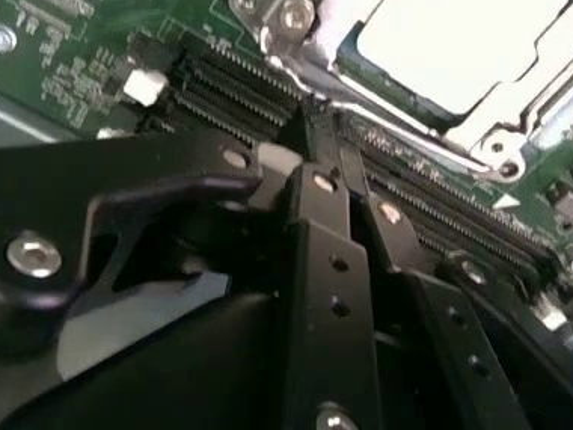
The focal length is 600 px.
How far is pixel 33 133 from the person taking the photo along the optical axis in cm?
17.2

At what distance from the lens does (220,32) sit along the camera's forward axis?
0.160 meters

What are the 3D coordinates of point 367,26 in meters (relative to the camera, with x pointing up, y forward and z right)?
(0.048, 0.150, 0.021)

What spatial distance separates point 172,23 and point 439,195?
95mm

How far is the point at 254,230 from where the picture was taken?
11.2 centimetres

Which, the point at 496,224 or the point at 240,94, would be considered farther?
the point at 496,224

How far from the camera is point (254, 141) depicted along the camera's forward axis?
0.177m

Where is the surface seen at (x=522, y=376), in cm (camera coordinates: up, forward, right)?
(-2.7, 10.2, 3.9)

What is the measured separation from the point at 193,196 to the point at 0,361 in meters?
0.041

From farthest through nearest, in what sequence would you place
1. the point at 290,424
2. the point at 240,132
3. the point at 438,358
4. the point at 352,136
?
the point at 240,132
the point at 352,136
the point at 438,358
the point at 290,424

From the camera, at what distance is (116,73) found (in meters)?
0.166

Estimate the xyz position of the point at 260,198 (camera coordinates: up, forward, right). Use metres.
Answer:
(0.003, 0.113, -0.005)

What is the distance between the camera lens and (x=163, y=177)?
0.095 meters

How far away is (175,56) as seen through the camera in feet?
0.486

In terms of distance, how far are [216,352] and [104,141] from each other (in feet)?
0.132

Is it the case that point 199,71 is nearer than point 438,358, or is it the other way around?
point 438,358

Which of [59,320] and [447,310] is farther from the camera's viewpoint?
[447,310]

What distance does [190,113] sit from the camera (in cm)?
17.0

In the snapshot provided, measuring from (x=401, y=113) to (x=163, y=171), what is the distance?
9.2 cm

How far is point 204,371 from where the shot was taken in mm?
72

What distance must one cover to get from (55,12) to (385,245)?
11.0 centimetres

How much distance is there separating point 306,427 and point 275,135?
0.122m

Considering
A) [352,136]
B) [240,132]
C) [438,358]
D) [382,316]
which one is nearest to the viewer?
[438,358]
